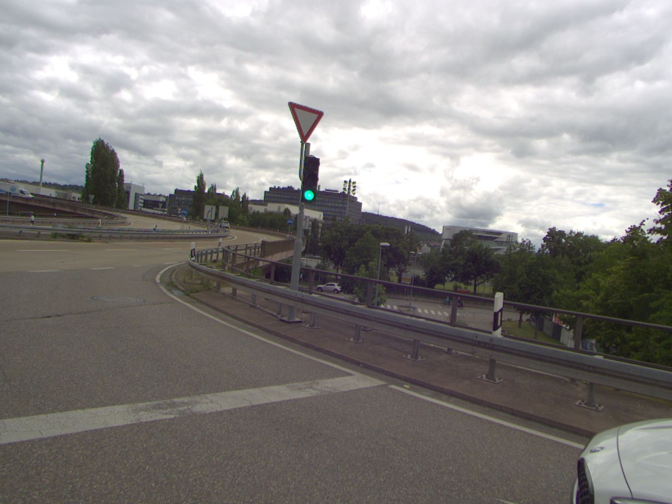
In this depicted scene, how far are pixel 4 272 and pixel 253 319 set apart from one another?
8.32 metres

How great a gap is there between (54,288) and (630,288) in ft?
74.9

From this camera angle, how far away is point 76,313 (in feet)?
28.7

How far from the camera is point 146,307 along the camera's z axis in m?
10.2

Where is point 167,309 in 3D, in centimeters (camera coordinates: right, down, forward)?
(-347, 117, 1017)

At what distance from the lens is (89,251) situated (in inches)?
1022

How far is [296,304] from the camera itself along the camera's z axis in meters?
9.13

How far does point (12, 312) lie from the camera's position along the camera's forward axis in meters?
8.18

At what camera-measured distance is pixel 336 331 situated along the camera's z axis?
29.7 ft

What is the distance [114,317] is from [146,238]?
36340 millimetres

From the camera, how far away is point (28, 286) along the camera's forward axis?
1150 centimetres

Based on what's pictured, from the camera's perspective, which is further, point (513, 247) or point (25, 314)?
point (513, 247)

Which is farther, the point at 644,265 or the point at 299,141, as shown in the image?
the point at 644,265

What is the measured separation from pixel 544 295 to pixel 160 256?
138ft

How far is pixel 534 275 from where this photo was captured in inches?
1988

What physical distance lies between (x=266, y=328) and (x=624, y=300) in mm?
18858

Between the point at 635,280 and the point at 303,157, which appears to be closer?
the point at 303,157

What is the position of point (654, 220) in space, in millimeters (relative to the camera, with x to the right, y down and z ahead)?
(15399, -1483, 21294)

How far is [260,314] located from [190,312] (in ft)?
4.65

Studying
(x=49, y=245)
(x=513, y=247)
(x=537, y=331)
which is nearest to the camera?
(x=49, y=245)

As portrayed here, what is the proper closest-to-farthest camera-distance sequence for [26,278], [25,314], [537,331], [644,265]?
[25,314] → [26,278] → [644,265] → [537,331]

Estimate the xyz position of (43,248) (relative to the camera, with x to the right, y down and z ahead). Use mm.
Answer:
(-14245, -173, 24629)

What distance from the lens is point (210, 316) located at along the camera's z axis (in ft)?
32.8
